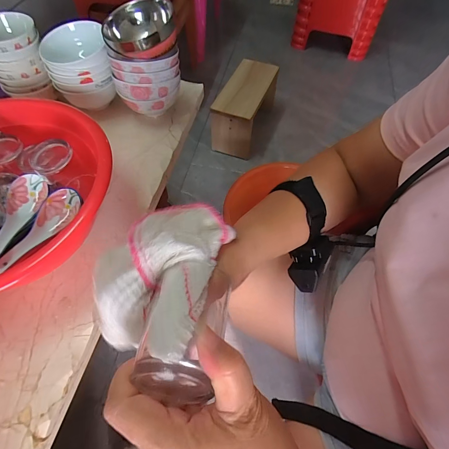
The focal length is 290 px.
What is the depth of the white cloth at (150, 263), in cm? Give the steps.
Endpoints: (185, 205), (123, 351)
True size ≈ 11.8 cm
Size in the image = sqrt((185 - 123)^2 + (351 - 205)^2) = 159 px
Depth = focal length * true size / size in the image = 290 * 11.8 / 159 = 21.5 cm
